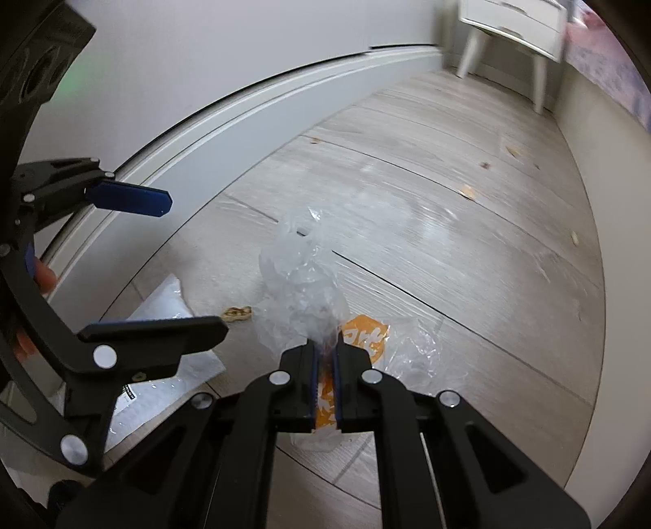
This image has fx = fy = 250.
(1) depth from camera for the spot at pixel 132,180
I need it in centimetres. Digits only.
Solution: 21.7
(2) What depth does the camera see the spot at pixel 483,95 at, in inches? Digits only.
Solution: 23.8
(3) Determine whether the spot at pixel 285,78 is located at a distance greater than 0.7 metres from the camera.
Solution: no
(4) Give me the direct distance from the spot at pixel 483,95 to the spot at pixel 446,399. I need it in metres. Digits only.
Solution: 1.026
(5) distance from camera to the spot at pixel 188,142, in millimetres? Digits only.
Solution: 262
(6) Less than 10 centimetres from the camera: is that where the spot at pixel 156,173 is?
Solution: no
